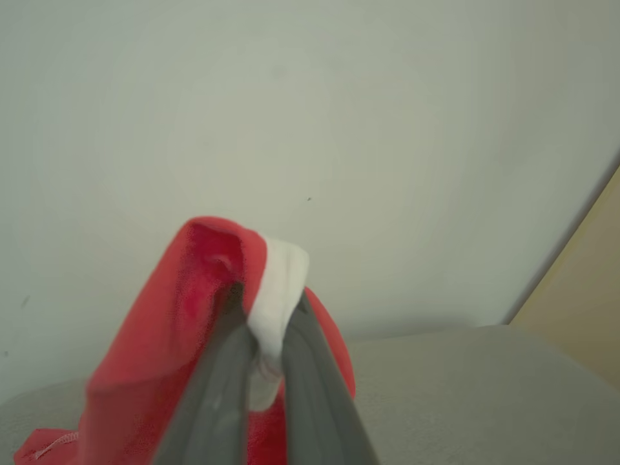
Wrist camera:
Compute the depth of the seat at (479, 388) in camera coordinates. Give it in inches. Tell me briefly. 16.2 in.
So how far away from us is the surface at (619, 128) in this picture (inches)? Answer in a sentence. It's 22.8 in away.
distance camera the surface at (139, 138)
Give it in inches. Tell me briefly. Maybe 12.1 in.
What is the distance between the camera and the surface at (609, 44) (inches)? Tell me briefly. 18.7 in.
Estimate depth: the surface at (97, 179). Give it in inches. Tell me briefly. Roughly 12.2 in.
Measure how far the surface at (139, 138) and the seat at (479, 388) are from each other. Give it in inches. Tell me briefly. About 20.0 in, straight-line.
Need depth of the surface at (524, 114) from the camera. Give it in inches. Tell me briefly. Roughly 19.1 in.
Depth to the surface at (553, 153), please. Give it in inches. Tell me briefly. Somewhere near 21.6 in.
